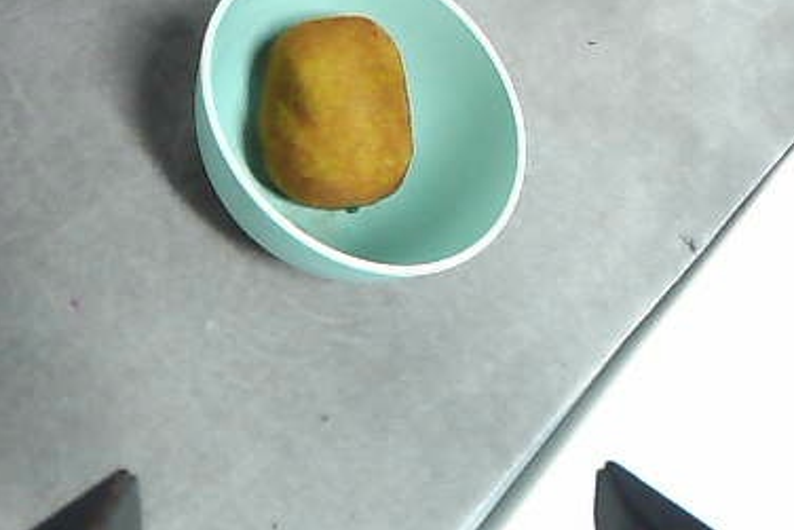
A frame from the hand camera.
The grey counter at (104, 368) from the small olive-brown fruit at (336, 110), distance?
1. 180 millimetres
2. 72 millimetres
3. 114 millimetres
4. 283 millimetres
3
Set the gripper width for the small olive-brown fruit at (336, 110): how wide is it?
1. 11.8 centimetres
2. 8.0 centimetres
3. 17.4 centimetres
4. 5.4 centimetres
4
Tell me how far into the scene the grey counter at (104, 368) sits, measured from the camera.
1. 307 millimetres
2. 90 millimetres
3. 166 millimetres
1
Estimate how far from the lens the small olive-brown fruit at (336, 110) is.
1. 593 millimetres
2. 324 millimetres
2
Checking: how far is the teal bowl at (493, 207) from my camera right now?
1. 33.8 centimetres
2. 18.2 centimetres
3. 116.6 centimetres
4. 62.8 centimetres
1
